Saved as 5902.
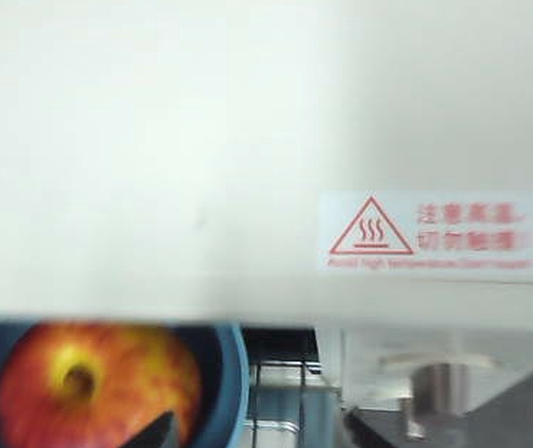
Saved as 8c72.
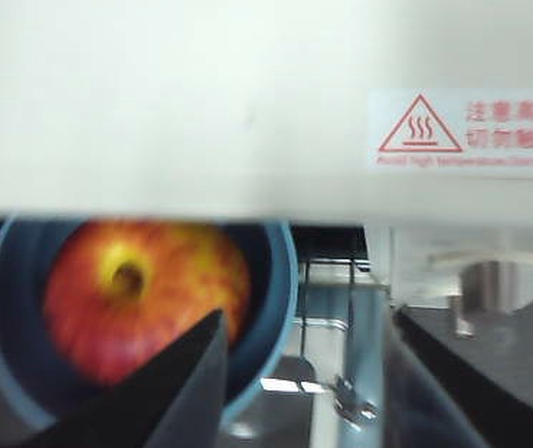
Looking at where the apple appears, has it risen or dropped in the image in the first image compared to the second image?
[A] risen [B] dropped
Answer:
B
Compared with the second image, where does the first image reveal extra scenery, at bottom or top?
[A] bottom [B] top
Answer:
B
